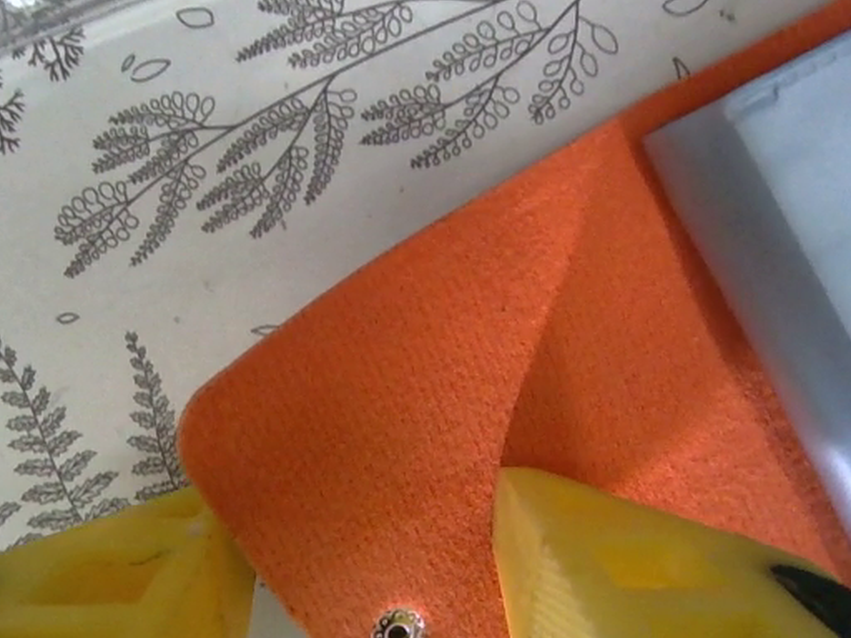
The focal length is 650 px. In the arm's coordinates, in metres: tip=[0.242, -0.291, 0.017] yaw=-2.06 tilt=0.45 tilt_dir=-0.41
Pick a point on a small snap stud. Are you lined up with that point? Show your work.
Small snap stud: at (398, 635)
Where the gripper would land: (377, 503)
Error right in the image ≈ 0.003 m
Error up in the image ≈ -0.018 m
Image right, in the arm's axes = (cos(yaw), sin(yaw)) = (cos(-2.06), sin(-2.06)) = (-0.470, -0.883)
Image up, in the arm's axes = (-sin(yaw), cos(yaw)) = (0.883, -0.470)
Move = error right * image right + error up * image up = 0.003 * (-0.470, -0.883) + (-0.018) * (0.883, -0.470) = (-0.017, 0.006) m
New position = tip + move = (0.242, -0.291) + (-0.017, 0.006) = (0.225, -0.285) m
Distance to move = sqrt((-0.017)^2 + 0.006^2) = 0.018 m
Lined up (within 0.02 m)? 0.018 < 0.02, so yes
